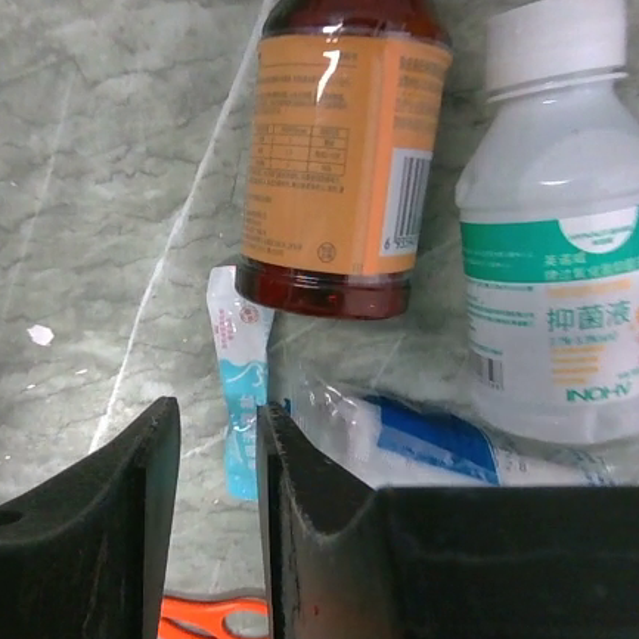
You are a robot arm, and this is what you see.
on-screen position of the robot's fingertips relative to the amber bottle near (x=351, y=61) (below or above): below
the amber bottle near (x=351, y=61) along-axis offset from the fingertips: 4 cm
